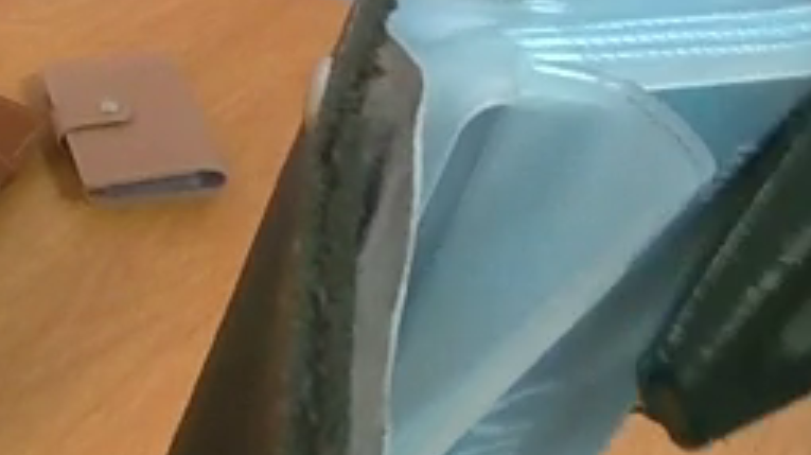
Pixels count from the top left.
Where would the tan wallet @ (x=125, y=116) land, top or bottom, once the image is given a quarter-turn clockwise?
Top
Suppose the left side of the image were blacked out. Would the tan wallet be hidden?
Yes
